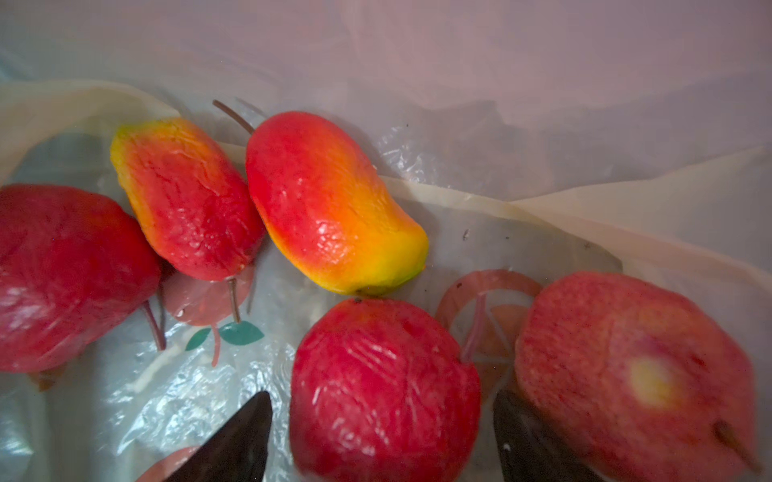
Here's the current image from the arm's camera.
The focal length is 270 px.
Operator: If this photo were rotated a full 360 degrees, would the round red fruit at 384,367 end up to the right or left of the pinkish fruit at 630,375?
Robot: Left
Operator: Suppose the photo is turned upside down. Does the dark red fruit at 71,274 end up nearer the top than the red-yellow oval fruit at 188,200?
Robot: Yes
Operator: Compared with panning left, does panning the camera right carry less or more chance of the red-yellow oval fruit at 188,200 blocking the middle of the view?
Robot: Less
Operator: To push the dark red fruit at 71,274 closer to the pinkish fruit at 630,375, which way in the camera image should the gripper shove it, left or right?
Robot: Right
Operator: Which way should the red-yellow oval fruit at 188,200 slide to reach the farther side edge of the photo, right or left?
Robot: Right
